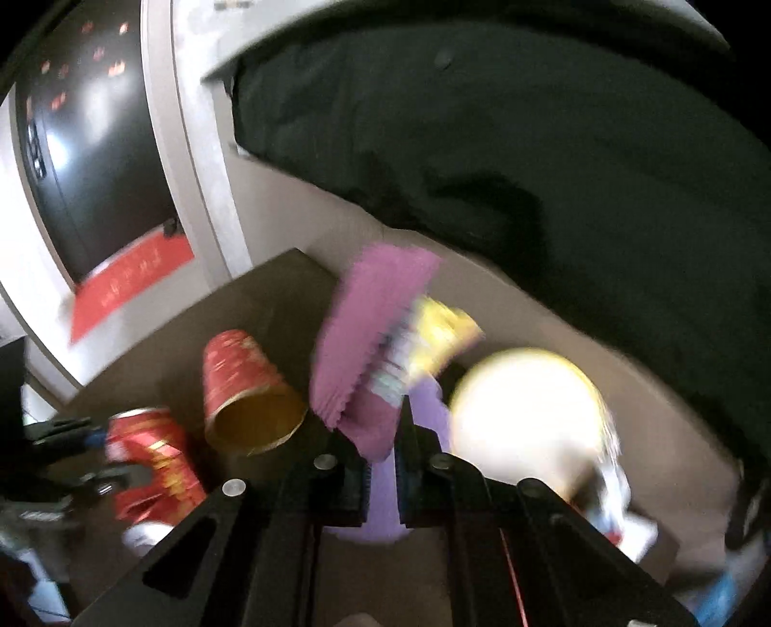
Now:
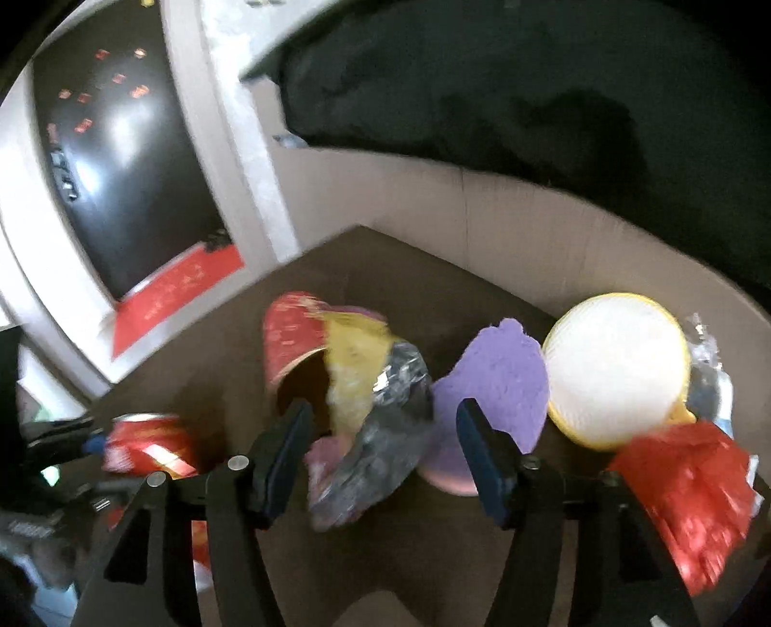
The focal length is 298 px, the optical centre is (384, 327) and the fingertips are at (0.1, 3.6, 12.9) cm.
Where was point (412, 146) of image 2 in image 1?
[341, 191]
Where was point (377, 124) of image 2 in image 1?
[310, 163]
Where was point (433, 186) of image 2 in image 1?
[361, 223]
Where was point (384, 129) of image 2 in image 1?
[316, 170]
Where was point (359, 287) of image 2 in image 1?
[291, 319]
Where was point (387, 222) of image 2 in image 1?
[320, 248]
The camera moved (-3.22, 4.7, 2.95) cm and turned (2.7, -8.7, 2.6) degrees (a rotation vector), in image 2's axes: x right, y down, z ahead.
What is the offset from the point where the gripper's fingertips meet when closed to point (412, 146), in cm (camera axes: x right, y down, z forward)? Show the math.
Match in image 1: (341, 191)
Lens distortion: too large to triangulate
Estimated depth ≈ 22.2 cm
Right of the camera ≈ 2.4 cm
Down from the camera ≈ -15.6 cm
From the fingertips = (right, down, depth) − fingertips = (2.4, -15.6, 22.2) − (0.1, 3.6, 12.9) = (2.3, -19.2, 9.3) cm
Between the fingers? no
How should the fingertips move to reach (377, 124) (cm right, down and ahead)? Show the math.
Match in image 1: (310, 163)
Lens distortion: too large to triangulate
Estimated depth ≈ 22.9 cm
Right of the camera ≈ -0.7 cm
Down from the camera ≈ -18.9 cm
From the fingertips = (right, down, depth) − fingertips = (-0.7, -18.9, 22.9) − (0.1, 3.6, 12.9) = (-0.8, -22.5, 10.0) cm
Between the fingers? no
